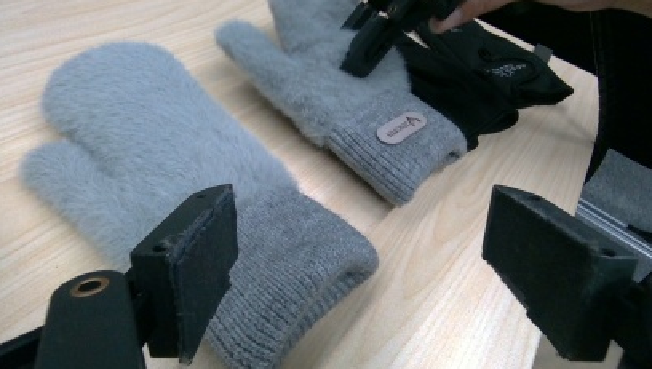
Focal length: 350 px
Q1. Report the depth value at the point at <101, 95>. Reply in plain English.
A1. From where the picture was taken, the point at <101, 95> is about 19.3 centimeters away.

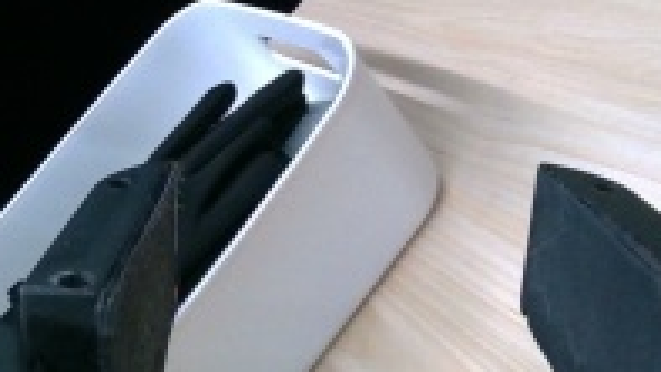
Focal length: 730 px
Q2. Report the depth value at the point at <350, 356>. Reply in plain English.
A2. From where the picture was taken, the point at <350, 356> is about 34.4 centimeters away.

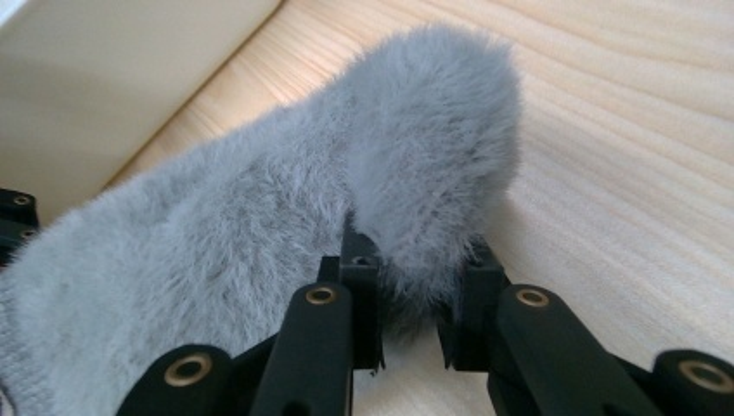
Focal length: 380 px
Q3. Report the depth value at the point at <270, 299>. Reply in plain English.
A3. From where the picture was taken, the point at <270, 299> is about 10.0 centimeters away.

